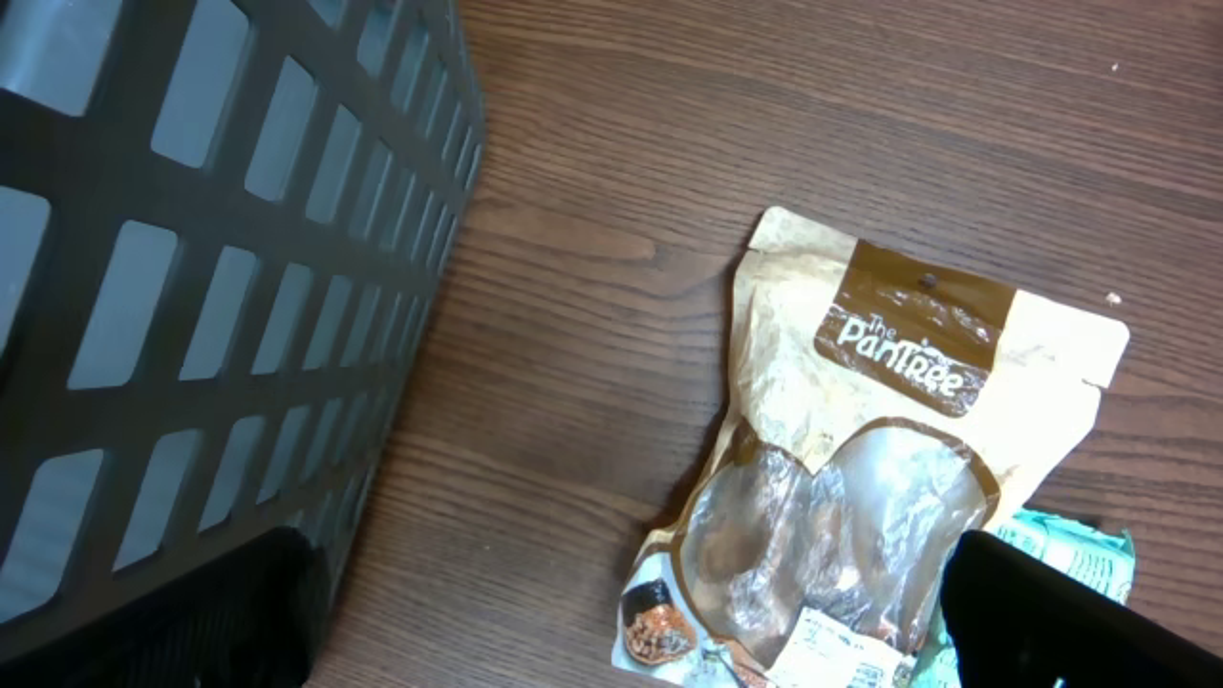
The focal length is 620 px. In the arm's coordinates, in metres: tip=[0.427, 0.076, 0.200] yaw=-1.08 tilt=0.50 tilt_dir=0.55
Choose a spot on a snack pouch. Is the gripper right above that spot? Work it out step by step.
Snack pouch: pixel (1094, 555)
Going straight down, the gripper lands at: (624, 435)
Error right in the picture ≈ 0.201 m
Error up in the picture ≈ -0.045 m
Picture right, in the arm's axes = (cos(yaw), sin(yaw)) = (cos(-1.08), sin(-1.08)) = (0.471, -0.882)
Picture up, in the arm's axes = (-sin(yaw), cos(yaw)) = (0.882, 0.471)
Move = error right × picture right + error up × picture up = 0.201 × (0.471, -0.882) + (-0.045) × (0.882, 0.471) = (0.055, -0.198) m
Goal = tip + move = (0.427, 0.076) + (0.055, -0.198) = (0.482, -0.122) m
Length of the move = √(0.055² + (-0.198)²) = 0.205 m
Lined up (within 0.02 m)? 0.205 ≥ 0.02, so no
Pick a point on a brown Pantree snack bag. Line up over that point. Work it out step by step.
Brown Pantree snack bag: pixel (920, 375)
Going straight down, the gripper lands at: (624, 435)
Error right in the picture ≈ 0.125 m
Error up in the picture ≈ 0.031 m
Picture right, in the arm's axes = (cos(yaw), sin(yaw)) = (cos(-1.08), sin(-1.08)) = (0.471, -0.882)
Picture up, in the arm's axes = (-sin(yaw), cos(yaw)) = (0.882, 0.471)
Move = error right × picture right + error up × picture up = 0.125 × (0.471, -0.882) + 0.031 × (0.882, 0.471) = (0.086, -0.096) m
Goal = tip + move = (0.427, 0.076) + (0.086, -0.096) = (0.513, -0.020) m
Length of the move = √(0.086² + (-0.096)²) = 0.129 m
Lined up before the move (within 0.02 m)? 0.129 ≥ 0.02, so no
